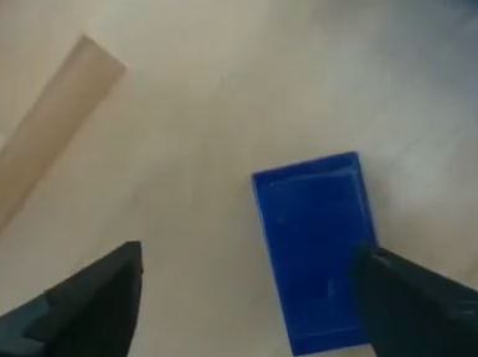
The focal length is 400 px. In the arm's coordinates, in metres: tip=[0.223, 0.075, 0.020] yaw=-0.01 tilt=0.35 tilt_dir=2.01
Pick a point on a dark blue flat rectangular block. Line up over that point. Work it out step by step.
Dark blue flat rectangular block: at (315, 254)
Spot straight below the gripper: (256, 234)
Gap right in the image ≈ 0.021 m
Gap up in the image ≈ -0.005 m
Image right, in the arm's axes = (cos(yaw), sin(yaw)) = (cos(-0.01), sin(-0.01)) = (1.000, -0.010)
Image up, in the arm's axes = (-sin(yaw), cos(yaw)) = (0.010, 1.000)
Move = gap right * image right + gap up * image up = 0.021 * (1.000, -0.010) + (-0.005) * (0.010, 1.000) = (0.021, -0.005) m
New position = tip + move = (0.223, 0.075) + (0.021, -0.005) = (0.244, 0.070) m
Distance to move = sqrt(0.021^2 + (-0.005)^2) = 0.022 m
Lined up to begin with (within 0.02 m)? 0.022 >= 0.02, so no
